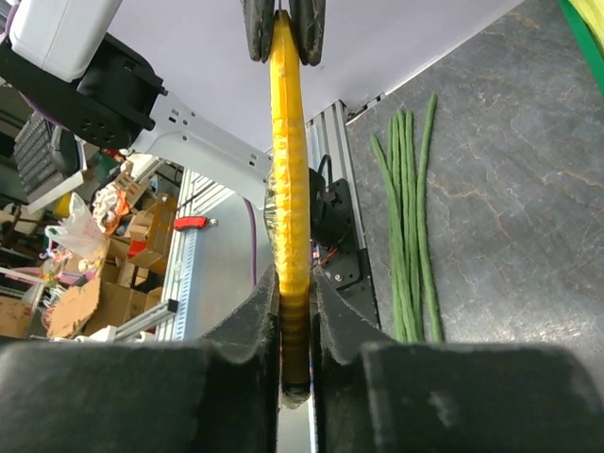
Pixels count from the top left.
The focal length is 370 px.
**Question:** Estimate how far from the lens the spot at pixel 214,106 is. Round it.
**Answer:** Approximately 77 cm.

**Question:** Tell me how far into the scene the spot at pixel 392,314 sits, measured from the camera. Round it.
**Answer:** Approximately 48 cm.

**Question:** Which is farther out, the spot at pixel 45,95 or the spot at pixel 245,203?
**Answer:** The spot at pixel 245,203.

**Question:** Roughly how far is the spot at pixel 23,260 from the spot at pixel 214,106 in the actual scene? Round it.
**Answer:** Approximately 422 cm.

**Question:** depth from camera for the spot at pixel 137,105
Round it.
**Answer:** Approximately 38 cm.

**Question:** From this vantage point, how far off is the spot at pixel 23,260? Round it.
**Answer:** Approximately 389 cm.

